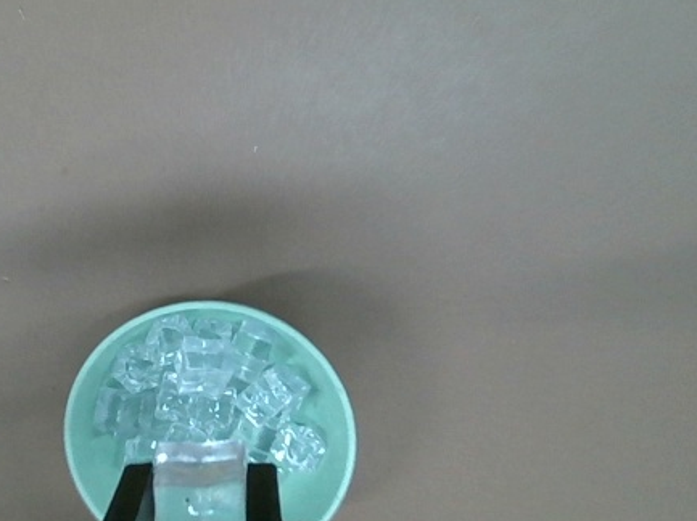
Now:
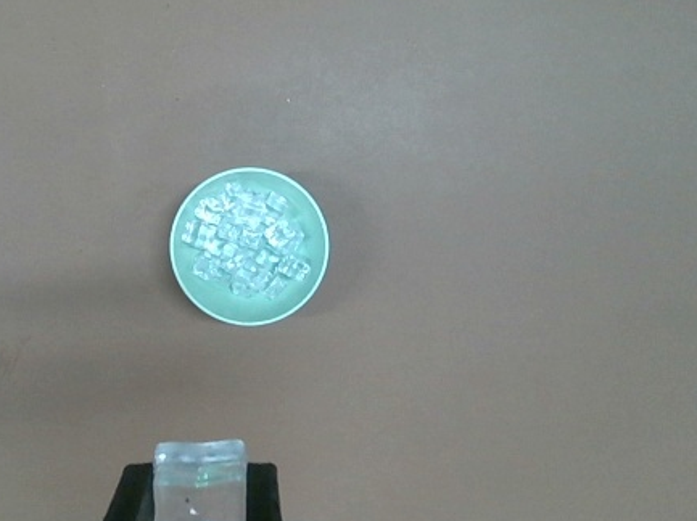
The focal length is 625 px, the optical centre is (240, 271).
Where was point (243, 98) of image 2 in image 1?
[174, 158]
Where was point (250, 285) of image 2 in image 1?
hidden
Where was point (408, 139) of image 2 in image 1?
[477, 194]
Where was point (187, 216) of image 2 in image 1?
[94, 389]
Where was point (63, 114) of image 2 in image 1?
out of view
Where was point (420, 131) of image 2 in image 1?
[499, 177]
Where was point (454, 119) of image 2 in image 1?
[560, 149]
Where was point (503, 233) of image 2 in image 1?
[664, 340]
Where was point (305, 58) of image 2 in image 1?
[274, 73]
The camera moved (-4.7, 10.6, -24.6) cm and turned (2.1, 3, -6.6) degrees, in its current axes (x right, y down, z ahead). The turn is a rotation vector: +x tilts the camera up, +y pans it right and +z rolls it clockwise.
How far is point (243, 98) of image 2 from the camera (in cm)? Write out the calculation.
Match in image 1: (174, 158)
Lens distortion: small
Corrected for the turn = (174, 158) rotated by (-2.1, -3, 6.6) degrees = (153, 172)
Parallax in x = 153 - 243 = -90 px
Pixels from centre = 153 - 240 = -87 px
Depth = (focal length * move right - pixels from centre * move ahead) / parallax = (625 * (-4.7) - (-87) * (-24.6)) / (-90) = (-2937.5 - 2140.2) / (-90) = -5077.7 / (-90) = 56.4 cm
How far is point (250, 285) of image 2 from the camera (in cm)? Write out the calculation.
Match in image 1: hidden, so can't triangulate
Depth by eye ≈ 56.3 cm
